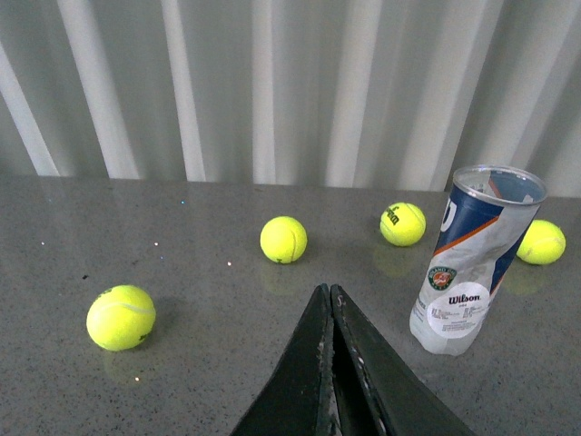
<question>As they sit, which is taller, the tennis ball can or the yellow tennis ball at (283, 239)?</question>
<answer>The tennis ball can is taller.</answer>
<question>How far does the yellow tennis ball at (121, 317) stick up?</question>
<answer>It's 64 millimeters tall.</answer>
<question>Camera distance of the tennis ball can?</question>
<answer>The depth is 292 millimeters.</answer>
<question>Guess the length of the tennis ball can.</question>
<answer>207 millimeters, roughly.</answer>
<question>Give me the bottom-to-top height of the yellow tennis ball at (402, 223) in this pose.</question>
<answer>It stands 64 millimeters high.</answer>
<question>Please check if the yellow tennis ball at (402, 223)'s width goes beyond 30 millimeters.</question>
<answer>Yes</answer>
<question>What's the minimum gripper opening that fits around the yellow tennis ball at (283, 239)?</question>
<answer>My estimate is 65 millimeters.</answer>
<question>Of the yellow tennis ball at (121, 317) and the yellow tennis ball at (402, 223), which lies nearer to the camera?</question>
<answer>It looks like the yellow tennis ball at (121, 317) is nearer.</answer>
